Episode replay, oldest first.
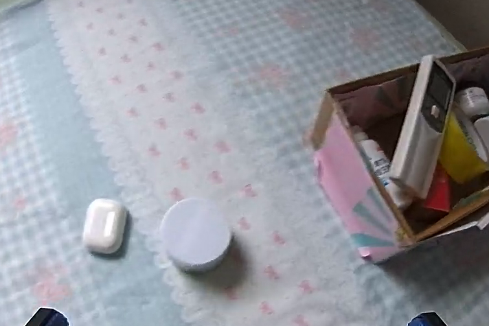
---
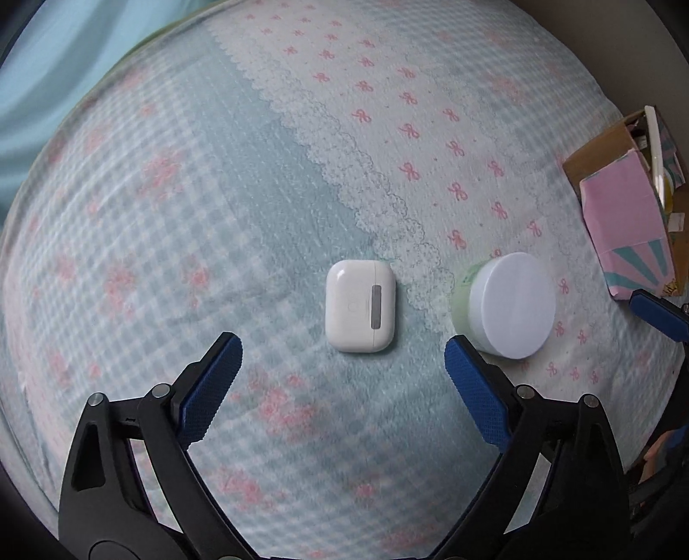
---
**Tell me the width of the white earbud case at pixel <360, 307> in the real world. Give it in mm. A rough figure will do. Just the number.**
44

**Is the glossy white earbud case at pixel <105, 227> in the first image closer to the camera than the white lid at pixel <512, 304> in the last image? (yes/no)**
no

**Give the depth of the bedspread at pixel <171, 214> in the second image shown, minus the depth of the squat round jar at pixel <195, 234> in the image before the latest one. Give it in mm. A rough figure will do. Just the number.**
-210

